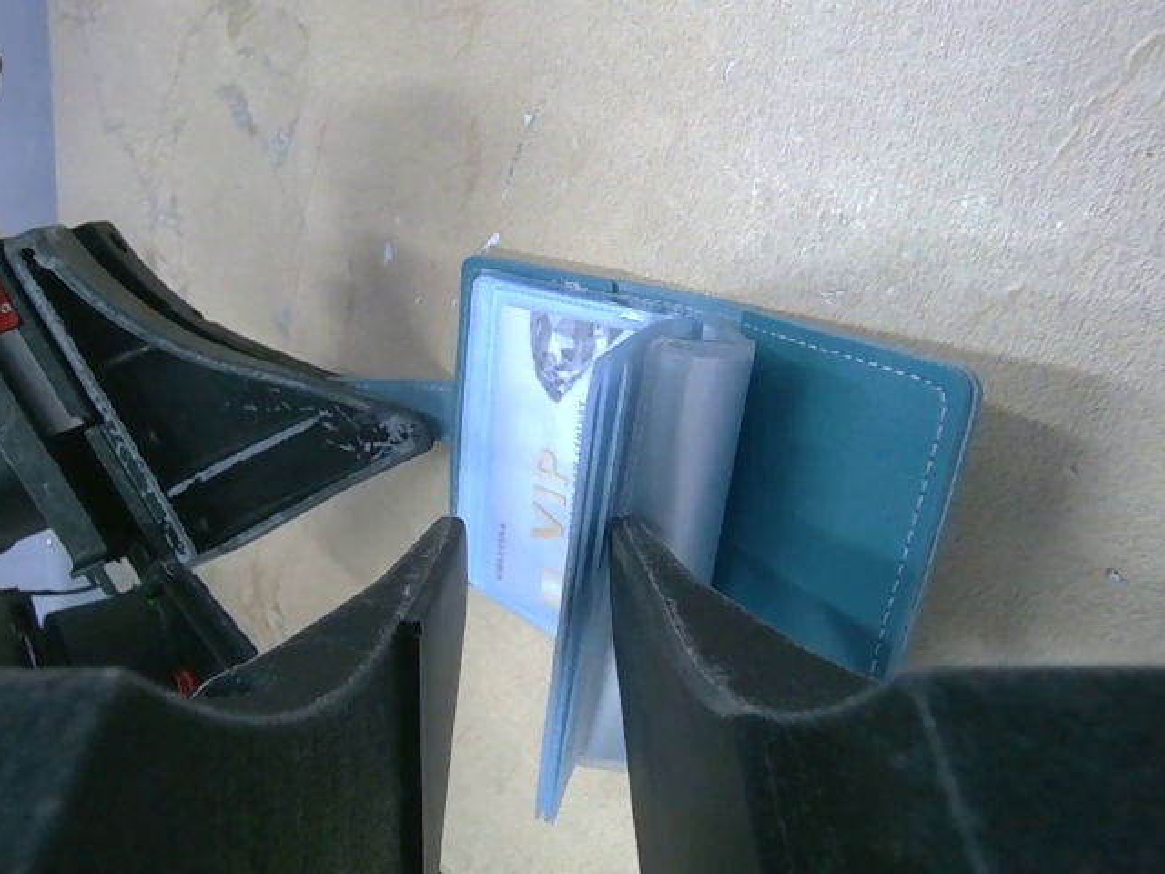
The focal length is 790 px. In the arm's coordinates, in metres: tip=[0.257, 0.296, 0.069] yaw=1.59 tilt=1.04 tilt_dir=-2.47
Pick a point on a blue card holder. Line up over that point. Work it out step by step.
Blue card holder: pixel (860, 408)
Going straight down, the gripper lands at: (716, 488)
Offset right in the picture ≈ 0.041 m
Offset up in the picture ≈ 0.023 m
Picture right, in the arm's axes = (cos(yaw), sin(yaw)) = (cos(1.59), sin(1.59)) = (-0.019, 1.000)
Picture up, in the arm's axes = (-sin(yaw), cos(yaw)) = (-1.000, -0.019)
Move = offset right × picture right + offset up × picture up = 0.041 × (-0.019, 1.000) + 0.023 × (-1.000, -0.019) = (-0.024, 0.041) m
Goal = tip + move = (0.257, 0.296) + (-0.024, 0.041) = (0.233, 0.337) m
Distance to move = √((-0.024)² + 0.041²) = 0.048 m
Lined up already (within 0.02 m)? 0.048 ≥ 0.02, so no
